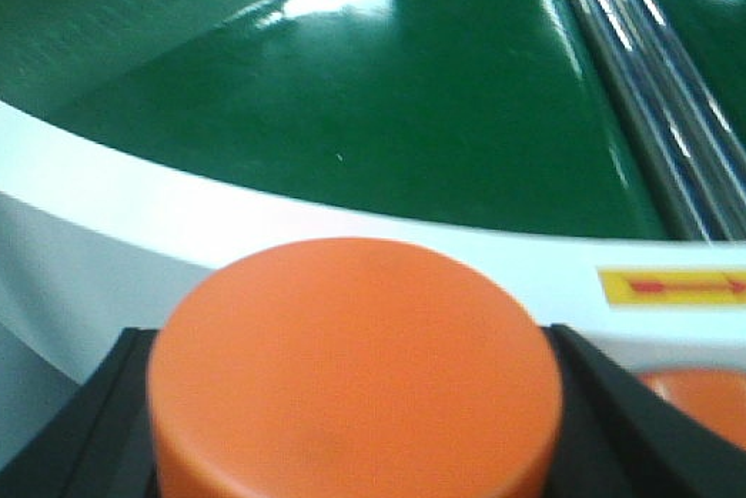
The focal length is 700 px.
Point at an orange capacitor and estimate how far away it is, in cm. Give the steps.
Position in the image: (354, 394)
Edge pixels: (149, 396), (561, 396)
Size in the image = 561 - 149 = 412 px
True size ≈ 4.7 cm
Distance from the camera = focal length · true size / size in the image = 700 · 4.7 / 412 = 8.0 cm
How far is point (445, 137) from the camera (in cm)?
49.8
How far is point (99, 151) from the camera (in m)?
0.418
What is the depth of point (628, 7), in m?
0.623
